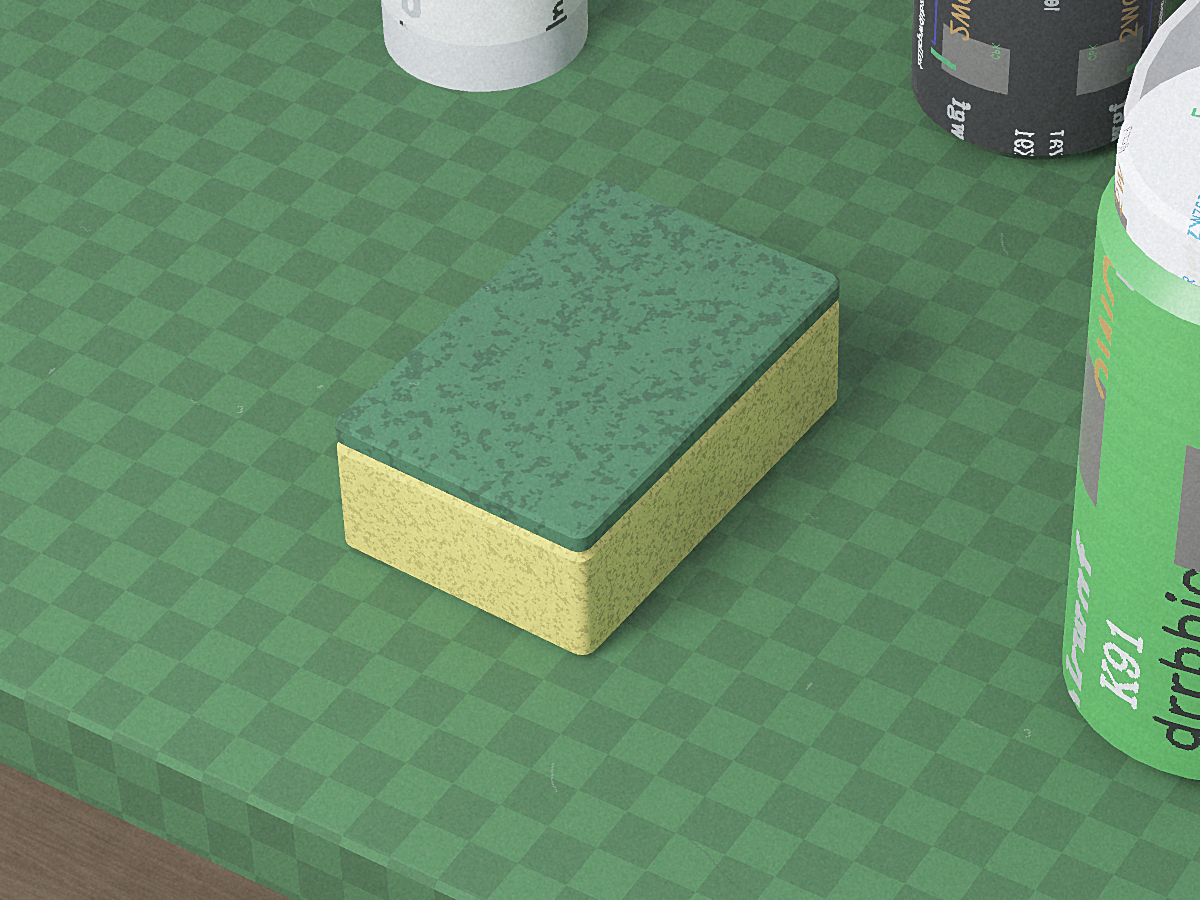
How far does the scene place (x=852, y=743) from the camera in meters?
0.84

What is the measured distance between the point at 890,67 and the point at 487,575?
0.23 m

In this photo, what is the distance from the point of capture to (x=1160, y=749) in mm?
825

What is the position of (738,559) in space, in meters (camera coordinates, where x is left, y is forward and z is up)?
(-0.032, 0.889, -0.025)

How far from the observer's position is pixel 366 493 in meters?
0.88

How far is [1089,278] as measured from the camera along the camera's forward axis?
961mm

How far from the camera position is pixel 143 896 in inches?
71.54

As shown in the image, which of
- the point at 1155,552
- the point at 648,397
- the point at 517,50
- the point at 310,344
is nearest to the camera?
the point at 1155,552

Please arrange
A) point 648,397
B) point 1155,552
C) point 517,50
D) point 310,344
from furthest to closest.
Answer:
point 517,50 → point 310,344 → point 648,397 → point 1155,552

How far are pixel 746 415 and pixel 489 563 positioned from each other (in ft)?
0.23

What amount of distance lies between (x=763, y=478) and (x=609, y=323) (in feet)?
0.18

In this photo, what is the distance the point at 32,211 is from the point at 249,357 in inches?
3.30

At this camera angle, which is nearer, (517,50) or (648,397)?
(648,397)

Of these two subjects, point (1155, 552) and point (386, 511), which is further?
point (386, 511)

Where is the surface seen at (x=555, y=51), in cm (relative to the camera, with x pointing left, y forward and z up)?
(1.2, 102.5, 10.6)

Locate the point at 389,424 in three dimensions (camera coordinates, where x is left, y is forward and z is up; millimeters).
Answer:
(47, 868, 6)

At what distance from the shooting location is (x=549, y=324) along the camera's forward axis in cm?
89.3

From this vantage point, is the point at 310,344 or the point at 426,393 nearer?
the point at 426,393

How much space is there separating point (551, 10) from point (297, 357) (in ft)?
0.43

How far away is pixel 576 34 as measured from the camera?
40.57 inches

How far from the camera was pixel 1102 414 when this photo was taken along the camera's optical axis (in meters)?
0.79

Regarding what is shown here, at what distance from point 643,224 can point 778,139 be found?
9.8cm

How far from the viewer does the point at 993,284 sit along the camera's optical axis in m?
0.96
